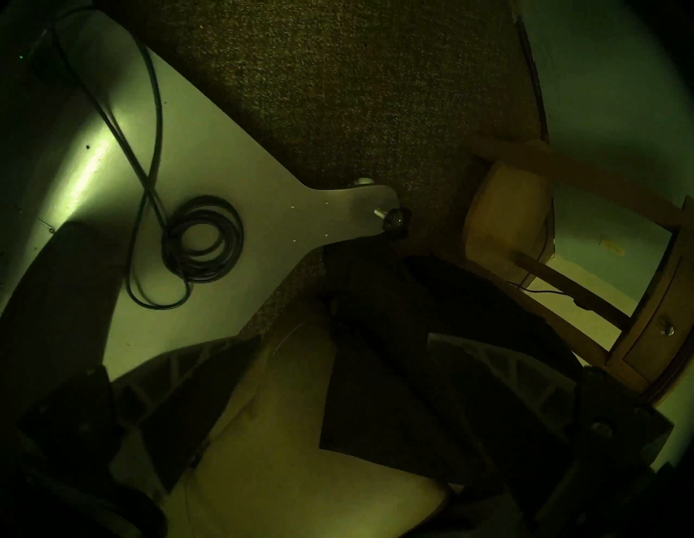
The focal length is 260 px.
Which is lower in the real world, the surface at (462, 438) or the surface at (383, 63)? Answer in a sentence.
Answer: The one that's lower is the surface at (383, 63).
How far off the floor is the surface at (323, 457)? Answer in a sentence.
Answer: The surface at (323, 457) is 13.8 inches above the floor.
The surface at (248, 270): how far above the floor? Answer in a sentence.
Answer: The surface at (248, 270) is 3.5 inches above the floor.
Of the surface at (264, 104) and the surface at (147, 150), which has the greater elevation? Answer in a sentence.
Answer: Of the surface at (264, 104) and the surface at (147, 150), the surface at (147, 150) is higher.
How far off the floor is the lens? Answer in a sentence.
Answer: The camera is 18.6 inches above the floor.
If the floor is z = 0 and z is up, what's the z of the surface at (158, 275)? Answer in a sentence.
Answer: Relative to the floor, the height of the surface at (158, 275) is 3.5 inches.
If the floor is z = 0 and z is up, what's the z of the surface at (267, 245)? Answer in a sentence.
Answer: Measured up from the floor, the surface at (267, 245) is at 3.5 inches.
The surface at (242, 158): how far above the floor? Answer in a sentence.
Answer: Measured up from the floor, the surface at (242, 158) is at 3.3 inches.
